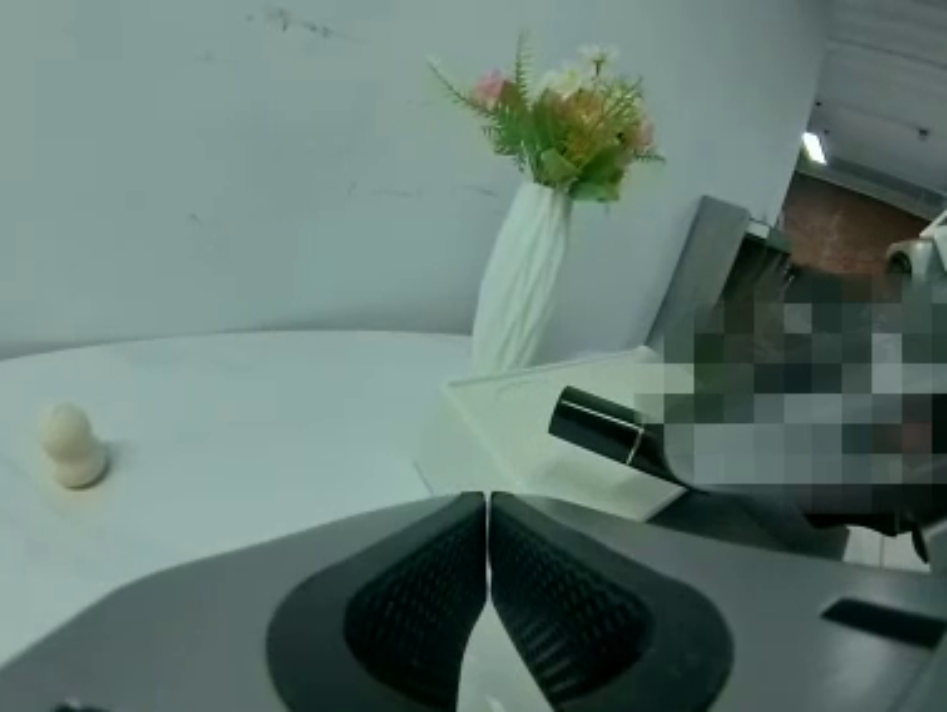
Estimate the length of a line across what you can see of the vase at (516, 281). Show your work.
Actual span ≈ 6.2 cm
Edges: (487, 272), (554, 293)
Span in pixels = √((554 − 487)² + (293 − 272)²) = 70 px
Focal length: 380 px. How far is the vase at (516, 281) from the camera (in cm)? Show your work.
Distance = focal length × actual span / span in pixels = 380 × 6.2 / 70 = 33.7 cm
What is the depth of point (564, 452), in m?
0.225
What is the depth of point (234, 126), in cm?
28.5
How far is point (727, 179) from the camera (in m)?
0.918
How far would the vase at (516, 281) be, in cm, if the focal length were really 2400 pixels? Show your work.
Distance = focal length × actual span / span in pixels = 2400 × 6.2 / 70 = 212.6 cm
